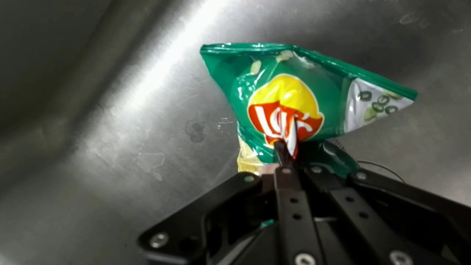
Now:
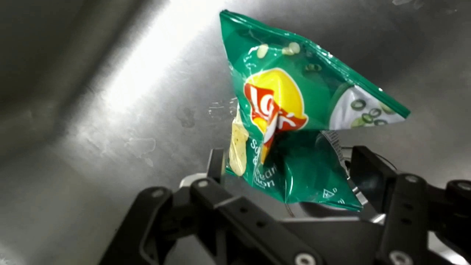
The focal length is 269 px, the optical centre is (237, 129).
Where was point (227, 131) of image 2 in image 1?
[236, 146]
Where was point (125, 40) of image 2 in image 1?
[136, 58]
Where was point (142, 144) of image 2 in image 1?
[151, 159]
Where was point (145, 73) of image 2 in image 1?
[155, 90]
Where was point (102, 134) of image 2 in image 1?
[111, 149]
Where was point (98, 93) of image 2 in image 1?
[107, 109]
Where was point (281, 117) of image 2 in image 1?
moved
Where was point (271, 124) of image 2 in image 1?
moved
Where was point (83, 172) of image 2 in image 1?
[92, 187]
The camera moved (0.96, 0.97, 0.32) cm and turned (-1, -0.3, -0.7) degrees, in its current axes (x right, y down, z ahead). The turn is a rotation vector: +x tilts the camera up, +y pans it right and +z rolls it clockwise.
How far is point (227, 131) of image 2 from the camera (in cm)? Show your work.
Same point in image 1: (236, 146)
Lens distortion: small
Corrected for the turn = (236, 146) rotated by (1, 0.3, 0.7) degrees = (237, 141)
Disparity in x = 237 - 227 = 10 px
Pixels from centre = 237 - 237 = 0 px
Depth = (focal length * move right - pixels from centre * move ahead) / disparity = (269 * 0.96 - 0 * 0.32) / 10 = (258.24 - 0) / 10 = 258.24 / 10 = 25.8 cm
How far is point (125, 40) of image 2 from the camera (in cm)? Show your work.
Same point in image 1: (136, 58)
Lens distortion: small
Corrected for the turn = (136, 58) rotated by (1, 0.3, 0.7) degrees = (138, 52)
Disparity in x = 138 - 125 = 13 px
Pixels from centre = 138 - 237 = -99 px
Depth = (focal length * move right - pixels from centre * move ahead) / disparity = (269 * 0.96 - (-99) * 0.32) / 13 = (258.24 - (-31.68)) / 13 = 289.92 / 13 = 22.3 cm
